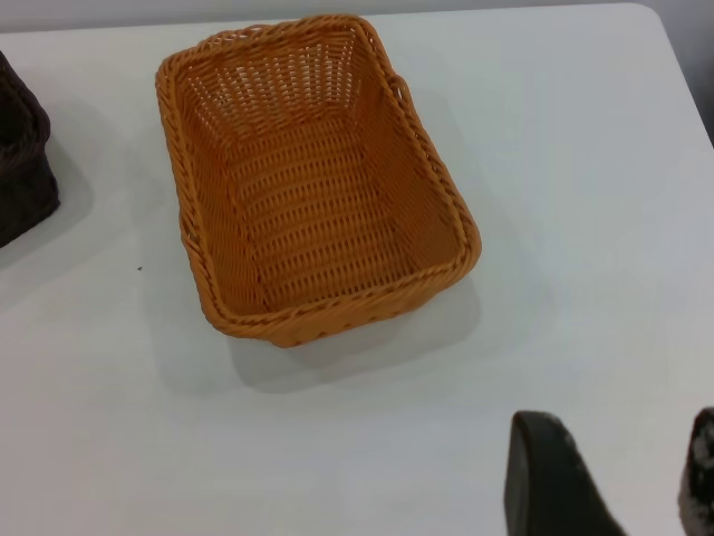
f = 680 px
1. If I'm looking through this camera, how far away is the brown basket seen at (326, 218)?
Depth: 57.9 centimeters.
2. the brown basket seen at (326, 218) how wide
Around 19.2 centimeters across.
